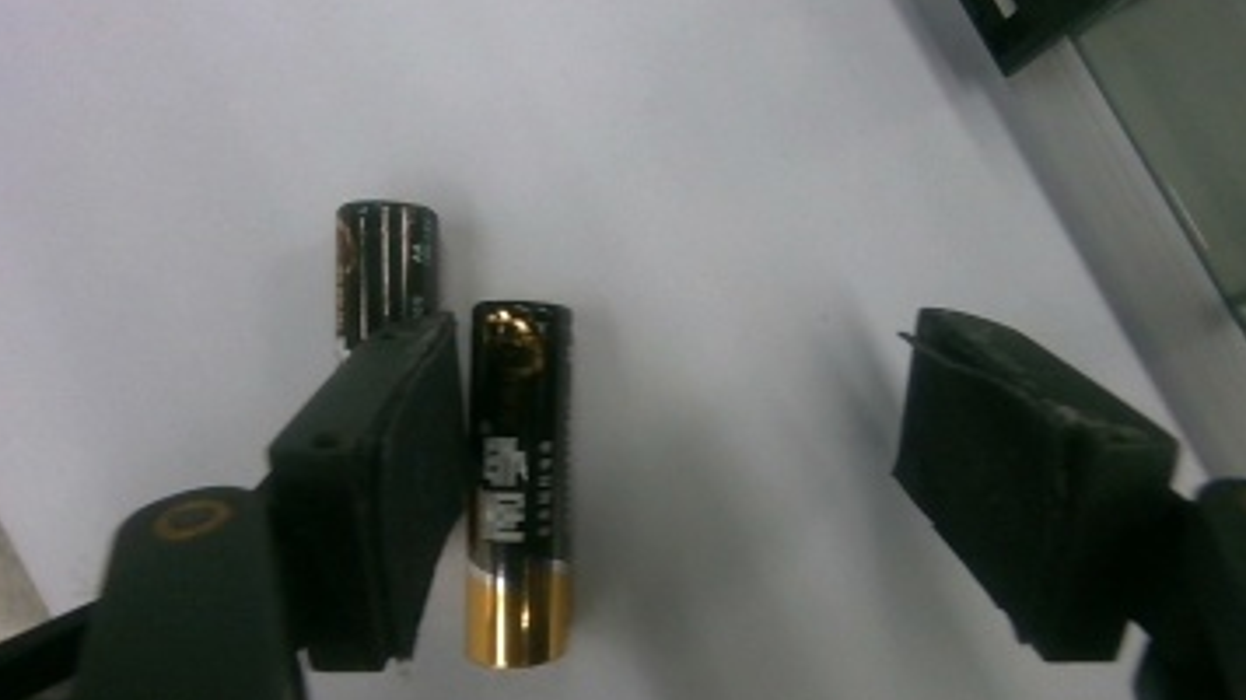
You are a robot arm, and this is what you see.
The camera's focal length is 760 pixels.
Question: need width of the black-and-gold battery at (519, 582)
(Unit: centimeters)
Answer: 1.2 cm

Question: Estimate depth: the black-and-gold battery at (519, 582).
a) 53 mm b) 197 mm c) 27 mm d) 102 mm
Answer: d)

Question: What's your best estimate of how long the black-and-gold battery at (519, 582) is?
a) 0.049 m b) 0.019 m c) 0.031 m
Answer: a)

